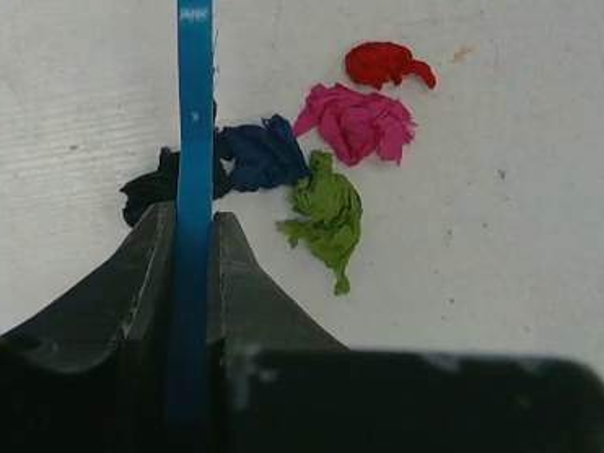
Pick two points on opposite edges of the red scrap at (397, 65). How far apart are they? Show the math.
Actual size ~ 4.8 cm
Edge pixels: (345, 65), (428, 65)
Size in pixels = 428 - 345 = 83 px
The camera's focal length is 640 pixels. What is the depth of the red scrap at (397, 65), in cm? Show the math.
Depth = focal length * actual size / size in pixels = 640 * 4.8 / 83 = 37.0 cm
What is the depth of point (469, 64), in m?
0.37
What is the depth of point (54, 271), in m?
0.33
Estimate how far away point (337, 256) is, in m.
0.34
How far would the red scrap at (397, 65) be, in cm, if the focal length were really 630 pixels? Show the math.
Depth = focal length * actual size / size in pixels = 630 * 4.8 / 83 = 36.4 cm
